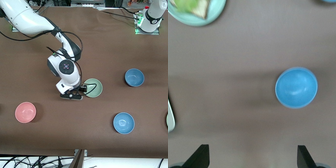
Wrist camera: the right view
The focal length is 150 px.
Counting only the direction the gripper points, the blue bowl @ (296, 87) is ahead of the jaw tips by 14 in.
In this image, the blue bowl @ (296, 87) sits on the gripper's right.
